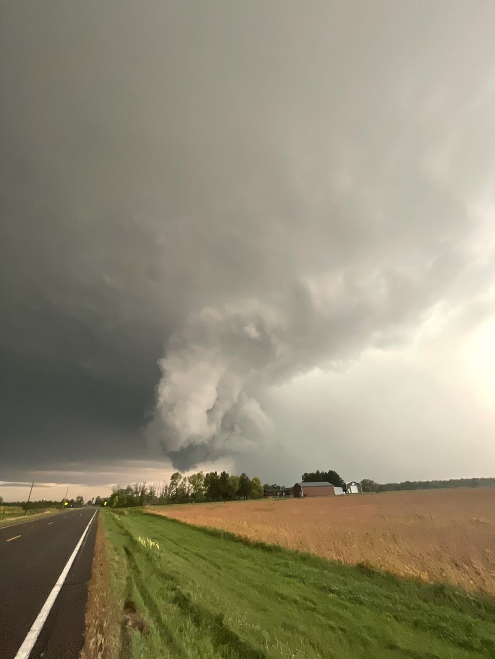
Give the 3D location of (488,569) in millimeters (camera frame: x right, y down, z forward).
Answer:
(8696, 8676, 12094)

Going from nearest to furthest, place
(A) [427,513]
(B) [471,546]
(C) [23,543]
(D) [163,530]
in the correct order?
(B) [471,546] < (C) [23,543] < (D) [163,530] < (A) [427,513]

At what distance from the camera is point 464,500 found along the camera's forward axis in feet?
202

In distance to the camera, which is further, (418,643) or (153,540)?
(153,540)

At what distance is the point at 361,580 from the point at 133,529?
78.9 feet

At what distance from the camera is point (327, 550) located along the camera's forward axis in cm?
1631

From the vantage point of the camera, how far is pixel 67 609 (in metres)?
7.88

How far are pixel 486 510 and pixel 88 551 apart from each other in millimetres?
43348

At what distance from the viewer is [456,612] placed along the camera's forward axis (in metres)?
9.45

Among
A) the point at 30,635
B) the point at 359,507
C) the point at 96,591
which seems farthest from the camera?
the point at 359,507

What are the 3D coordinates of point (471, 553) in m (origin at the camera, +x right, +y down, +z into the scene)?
(9.70, 9.74, 14.55)

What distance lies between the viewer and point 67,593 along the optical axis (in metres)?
9.21

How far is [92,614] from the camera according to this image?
7516 mm

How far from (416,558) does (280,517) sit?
2894 centimetres

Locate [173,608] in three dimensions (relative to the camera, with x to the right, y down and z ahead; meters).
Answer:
(-1.79, 6.78, 8.12)

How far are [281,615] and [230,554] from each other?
9729mm

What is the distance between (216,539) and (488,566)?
16.7 metres

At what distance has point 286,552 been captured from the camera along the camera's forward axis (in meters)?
16.8

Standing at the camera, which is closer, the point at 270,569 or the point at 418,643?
the point at 418,643

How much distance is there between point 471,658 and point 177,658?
6142 millimetres

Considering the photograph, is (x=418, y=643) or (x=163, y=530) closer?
(x=418, y=643)

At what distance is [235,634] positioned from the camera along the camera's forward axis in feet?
22.2

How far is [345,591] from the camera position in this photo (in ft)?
35.3
